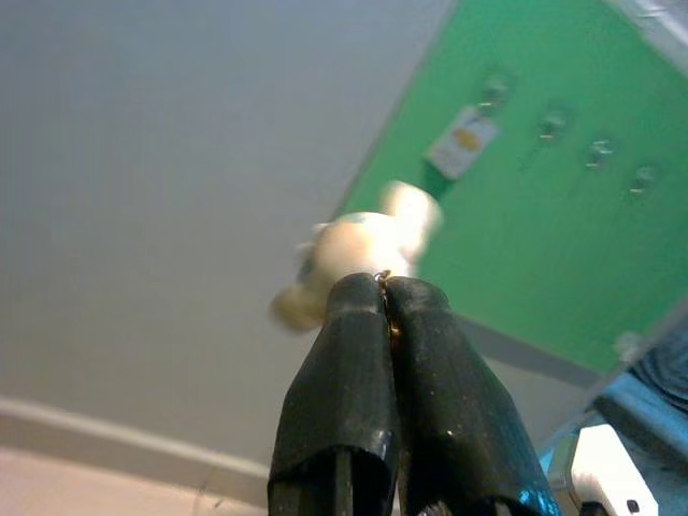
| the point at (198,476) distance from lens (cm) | 85 |
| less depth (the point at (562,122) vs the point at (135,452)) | point at (562,122) |
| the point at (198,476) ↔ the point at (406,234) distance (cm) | 91 |
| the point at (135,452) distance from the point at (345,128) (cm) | 71 |
